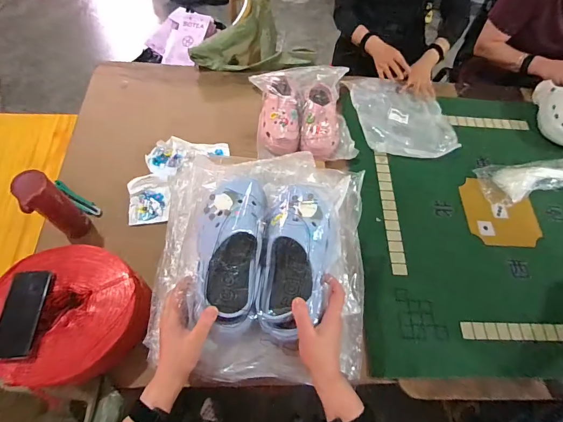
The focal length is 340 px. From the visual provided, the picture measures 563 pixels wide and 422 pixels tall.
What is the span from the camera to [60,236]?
899mm

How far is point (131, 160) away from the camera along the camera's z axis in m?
1.075

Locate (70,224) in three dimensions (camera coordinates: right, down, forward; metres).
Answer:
(-0.491, 0.032, 0.789)

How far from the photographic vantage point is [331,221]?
22.58 inches

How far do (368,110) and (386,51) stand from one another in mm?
211

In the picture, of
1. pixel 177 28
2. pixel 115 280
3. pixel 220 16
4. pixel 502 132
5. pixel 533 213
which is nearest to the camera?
pixel 115 280

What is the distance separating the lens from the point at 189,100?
45.06 inches

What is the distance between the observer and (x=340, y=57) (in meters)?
1.382

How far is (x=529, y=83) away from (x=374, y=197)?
838 millimetres

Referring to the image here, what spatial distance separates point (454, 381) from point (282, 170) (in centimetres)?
63.8

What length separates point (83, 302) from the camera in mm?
677

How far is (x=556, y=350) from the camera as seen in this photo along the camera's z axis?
33.57 inches

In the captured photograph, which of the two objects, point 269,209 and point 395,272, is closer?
point 269,209

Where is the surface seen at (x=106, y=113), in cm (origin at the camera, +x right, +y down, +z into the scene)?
(-54.8, -30.4, 105.9)

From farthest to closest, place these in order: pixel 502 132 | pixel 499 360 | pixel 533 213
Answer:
pixel 502 132 → pixel 533 213 → pixel 499 360

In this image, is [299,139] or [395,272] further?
[299,139]

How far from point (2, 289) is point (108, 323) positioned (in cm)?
22.4

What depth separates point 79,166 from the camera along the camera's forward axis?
1.010 metres

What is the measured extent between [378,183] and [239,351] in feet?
2.173

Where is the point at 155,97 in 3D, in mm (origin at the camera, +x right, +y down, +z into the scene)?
(-418, -377, 1127)

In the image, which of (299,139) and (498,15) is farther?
(498,15)

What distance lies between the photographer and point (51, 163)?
3.161ft

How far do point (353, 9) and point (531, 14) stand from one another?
66.7 centimetres
